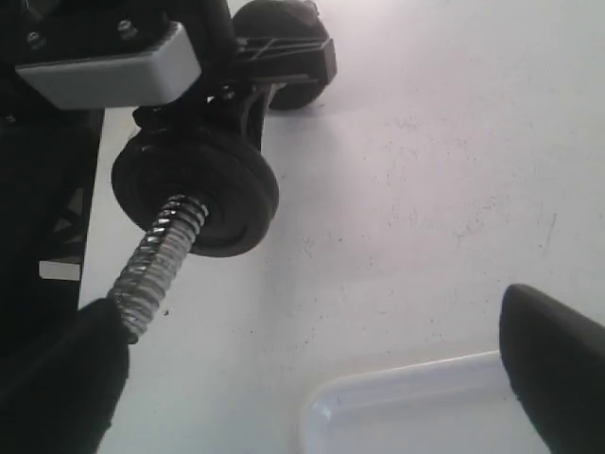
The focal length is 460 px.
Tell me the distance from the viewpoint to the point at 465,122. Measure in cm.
41.1 centimetres
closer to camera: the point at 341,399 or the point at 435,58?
the point at 341,399
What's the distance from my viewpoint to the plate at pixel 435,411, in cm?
31.2 centimetres
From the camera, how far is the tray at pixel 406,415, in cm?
31.4 centimetres
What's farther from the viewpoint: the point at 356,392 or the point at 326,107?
the point at 326,107
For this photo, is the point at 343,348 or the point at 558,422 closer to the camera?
the point at 558,422
